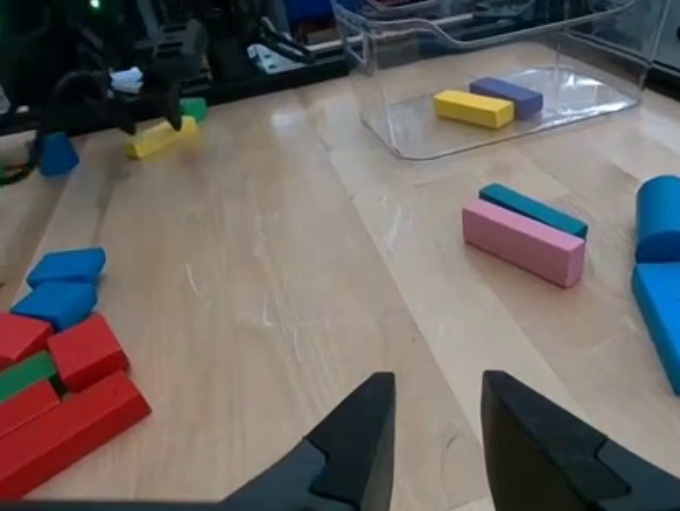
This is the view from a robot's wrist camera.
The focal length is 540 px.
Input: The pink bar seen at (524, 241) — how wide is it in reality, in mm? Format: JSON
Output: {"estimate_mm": 26}
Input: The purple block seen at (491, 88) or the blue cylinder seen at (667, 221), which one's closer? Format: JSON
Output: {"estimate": "blue cylinder"}
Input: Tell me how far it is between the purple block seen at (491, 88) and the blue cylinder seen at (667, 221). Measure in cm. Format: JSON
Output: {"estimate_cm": 20.1}
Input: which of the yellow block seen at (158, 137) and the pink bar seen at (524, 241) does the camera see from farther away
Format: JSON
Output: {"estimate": "yellow block"}
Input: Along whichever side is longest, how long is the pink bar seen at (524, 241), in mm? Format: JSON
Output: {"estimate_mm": 75}
